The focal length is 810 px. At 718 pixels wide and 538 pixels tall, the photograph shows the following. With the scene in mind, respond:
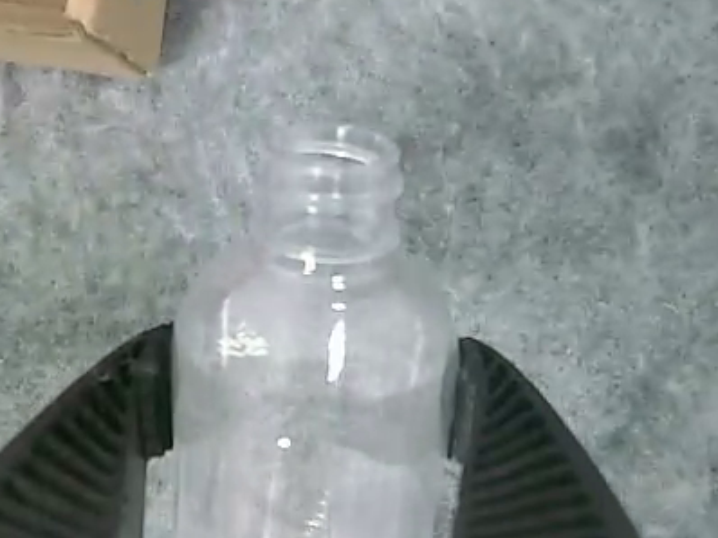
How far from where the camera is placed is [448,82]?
186 mm

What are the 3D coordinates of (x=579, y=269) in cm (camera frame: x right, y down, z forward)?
(5.1, 0.0, 19.3)

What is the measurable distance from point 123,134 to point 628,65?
4.58 inches

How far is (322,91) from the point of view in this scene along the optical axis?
185 mm

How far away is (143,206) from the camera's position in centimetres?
18.5

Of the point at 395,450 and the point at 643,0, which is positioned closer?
the point at 395,450

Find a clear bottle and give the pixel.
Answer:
(320, 426)

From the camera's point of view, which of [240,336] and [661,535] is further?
[661,535]

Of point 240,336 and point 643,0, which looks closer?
point 240,336

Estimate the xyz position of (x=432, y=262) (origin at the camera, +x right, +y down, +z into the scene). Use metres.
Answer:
(0.017, -0.002, 0.192)

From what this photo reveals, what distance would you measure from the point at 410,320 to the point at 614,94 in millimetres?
85

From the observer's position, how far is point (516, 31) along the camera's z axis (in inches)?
7.29

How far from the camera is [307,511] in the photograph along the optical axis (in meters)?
0.139

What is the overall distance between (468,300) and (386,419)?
0.064 meters

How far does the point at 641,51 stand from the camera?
0.187 m

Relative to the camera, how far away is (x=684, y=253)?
0.634ft

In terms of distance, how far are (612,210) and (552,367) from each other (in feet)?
0.129

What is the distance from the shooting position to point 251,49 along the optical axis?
0.182 meters
